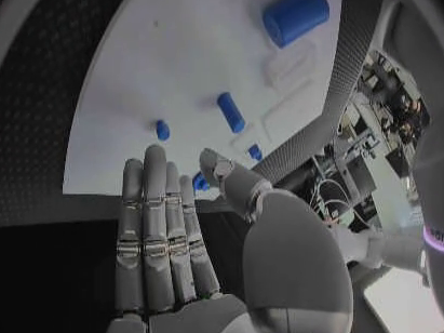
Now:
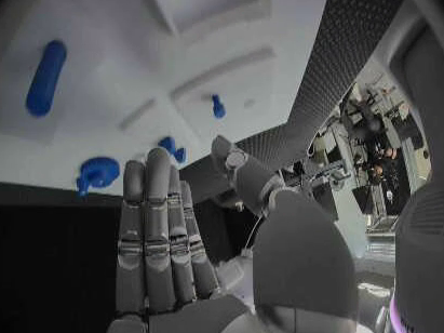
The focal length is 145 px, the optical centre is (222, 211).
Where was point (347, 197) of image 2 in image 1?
[381, 165]
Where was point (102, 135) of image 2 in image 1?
[215, 146]
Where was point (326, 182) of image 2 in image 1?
[358, 155]
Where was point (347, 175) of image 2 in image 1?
[376, 142]
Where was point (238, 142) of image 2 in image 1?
[288, 138]
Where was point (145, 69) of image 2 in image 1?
[253, 103]
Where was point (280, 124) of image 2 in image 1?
[317, 116]
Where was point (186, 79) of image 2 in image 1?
[270, 105]
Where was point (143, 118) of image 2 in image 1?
[243, 132]
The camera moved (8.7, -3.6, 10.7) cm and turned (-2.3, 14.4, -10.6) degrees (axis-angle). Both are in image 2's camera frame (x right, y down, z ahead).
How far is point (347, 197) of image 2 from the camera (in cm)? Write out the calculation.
In image 1: (381, 165)
Lens distortion: too large to triangulate
Depth: about 232.3 cm
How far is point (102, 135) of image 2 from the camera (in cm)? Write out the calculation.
In image 1: (215, 146)
Lens distortion: too large to triangulate
Depth: about 12.6 cm
